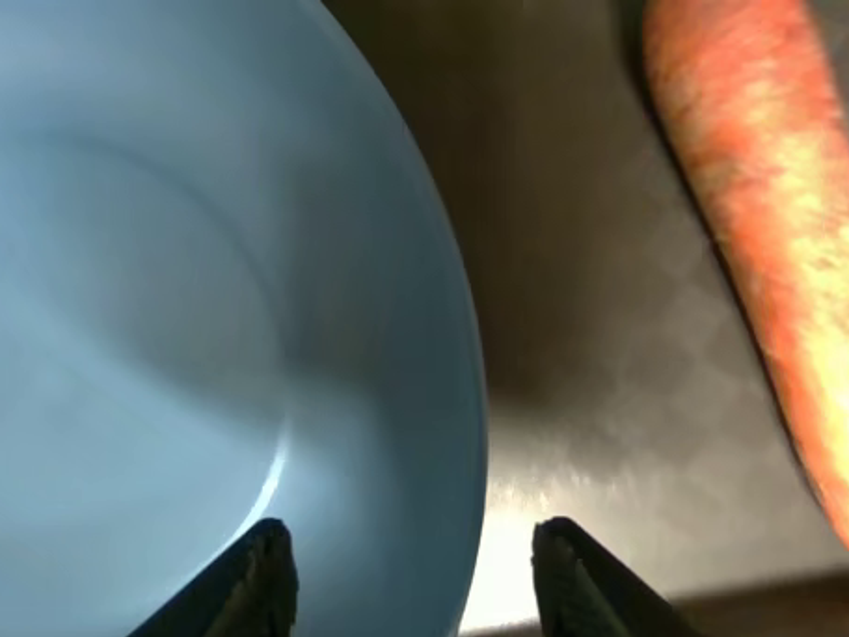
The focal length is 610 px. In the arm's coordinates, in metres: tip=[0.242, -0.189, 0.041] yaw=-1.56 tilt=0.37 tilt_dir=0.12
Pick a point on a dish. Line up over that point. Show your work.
Dish: at (146, 356)
Spot straight below the gripper: (412, 466)
Error right in the image ≈ -0.061 m
Error up in the image ≈ 0.026 m
Image right, in the arm's axes = (cos(yaw), sin(yaw)) = (cos(-1.56), sin(-1.56)) = (0.011, -1.000)
Image up, in the arm's axes = (-sin(yaw), cos(yaw)) = (1.000, 0.011)
Move = error right × image right + error up × image up = -0.061 × (0.011, -1.000) + 0.026 × (1.000, 0.011) = (0.025, 0.061) m
New position = tip + move = (0.242, -0.189) + (0.025, 0.061) = (0.267, -0.128) m
Length of the move = √(0.025² + 0.061²) = 0.066 m
Lined up before moving (within 0.02 m)? 0.066 ≥ 0.02, so no
